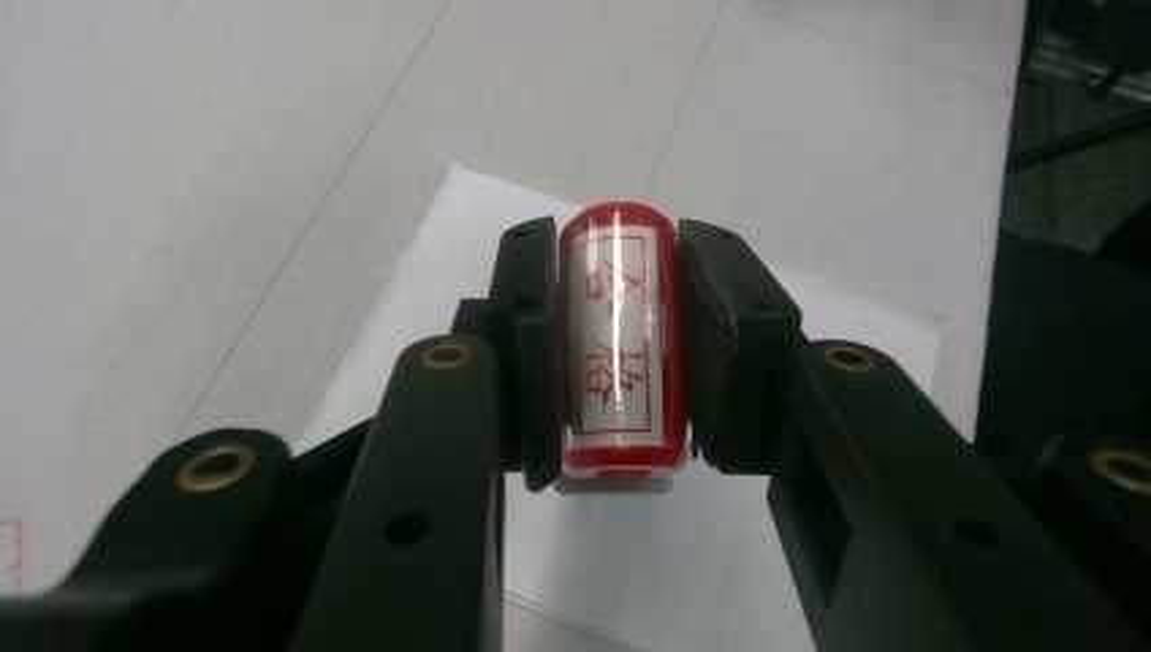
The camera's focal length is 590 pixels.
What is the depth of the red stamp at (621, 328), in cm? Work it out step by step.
Actual span ≈ 5.0 cm
Edges: (619, 202), (624, 481)
Apparent span = √((624 - 619)² + (481 - 202)²) = 279 px
Distance = focal length × actual span / apparent span = 590 × 5.0 / 279 = 10.6 cm
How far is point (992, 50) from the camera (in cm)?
21.6
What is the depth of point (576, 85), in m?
0.200
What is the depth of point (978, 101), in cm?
20.7
